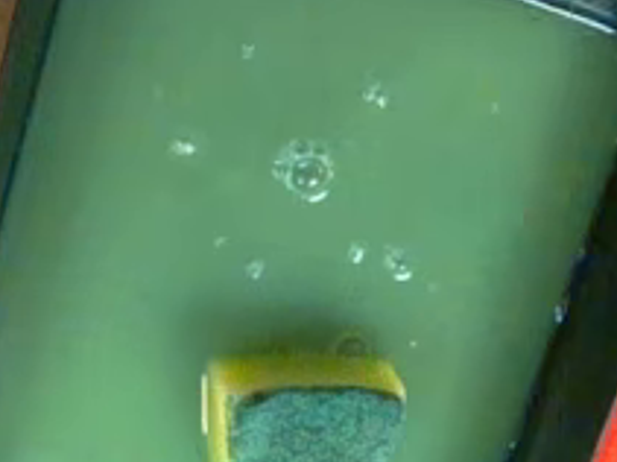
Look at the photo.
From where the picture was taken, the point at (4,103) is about 0.248 m away.
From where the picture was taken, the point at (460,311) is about 0.297 m away.
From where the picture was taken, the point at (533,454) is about 0.304 m away.
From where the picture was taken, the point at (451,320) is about 0.298 m away.
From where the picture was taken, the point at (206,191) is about 0.273 m away.
